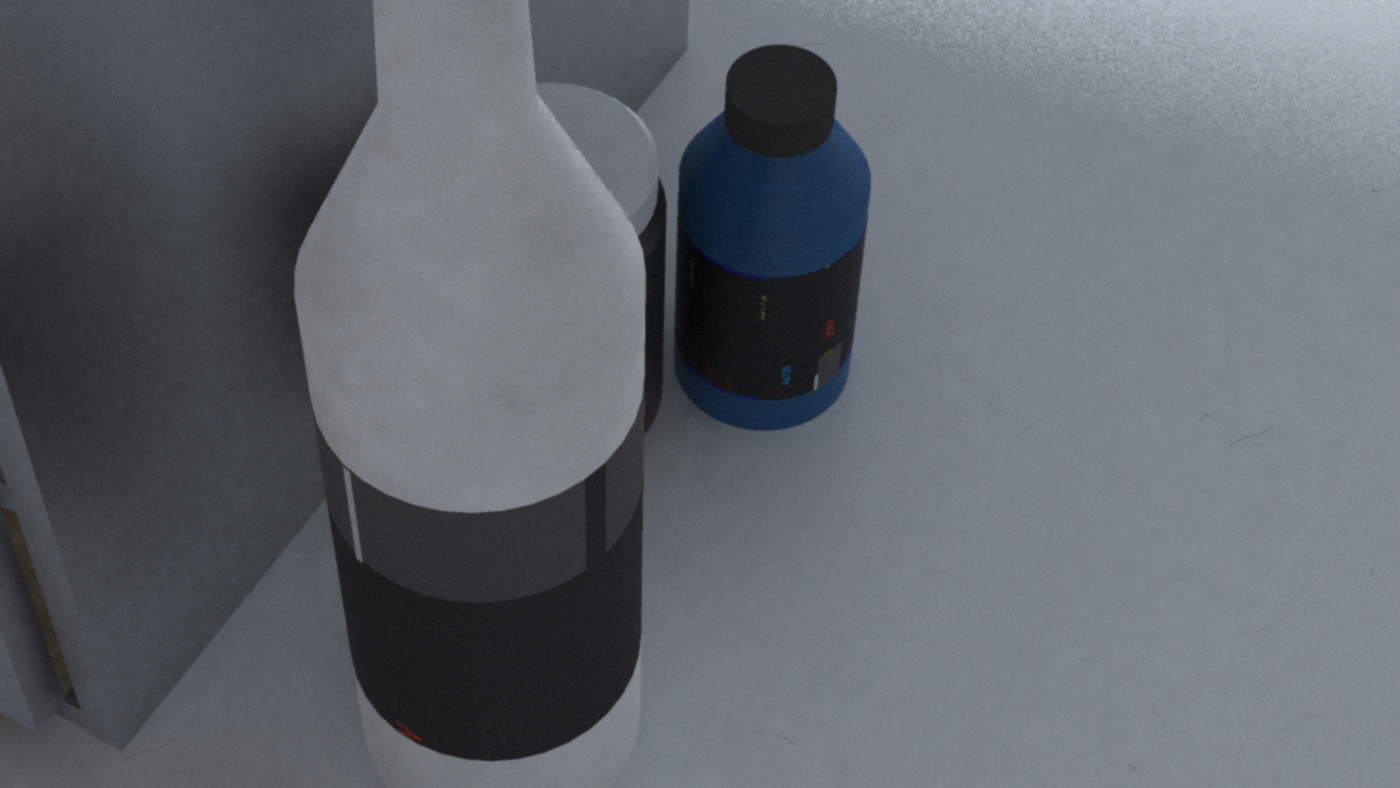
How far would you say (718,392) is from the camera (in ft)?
2.46

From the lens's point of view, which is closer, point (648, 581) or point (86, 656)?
point (86, 656)

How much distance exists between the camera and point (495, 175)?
1.647ft

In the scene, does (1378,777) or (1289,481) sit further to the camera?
(1289,481)

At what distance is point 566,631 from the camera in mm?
604

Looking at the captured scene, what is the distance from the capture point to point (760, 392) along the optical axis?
743 mm

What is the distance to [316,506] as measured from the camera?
73.5 cm

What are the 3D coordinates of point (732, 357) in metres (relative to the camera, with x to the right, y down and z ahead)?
(0.009, -0.011, 0.733)

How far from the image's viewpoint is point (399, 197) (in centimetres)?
50.6

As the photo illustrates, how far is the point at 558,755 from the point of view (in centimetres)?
64.9

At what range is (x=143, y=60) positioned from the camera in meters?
0.55

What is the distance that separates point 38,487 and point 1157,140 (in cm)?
40.5

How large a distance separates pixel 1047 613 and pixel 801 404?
9.6 cm

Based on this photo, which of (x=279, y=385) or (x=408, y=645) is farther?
(x=279, y=385)

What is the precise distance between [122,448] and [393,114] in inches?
6.33

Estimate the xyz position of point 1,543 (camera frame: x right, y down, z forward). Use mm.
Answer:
(-170, 36, 617)

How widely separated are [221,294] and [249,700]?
0.13 m

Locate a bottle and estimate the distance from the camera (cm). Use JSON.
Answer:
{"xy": [770, 246], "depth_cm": 69.2}
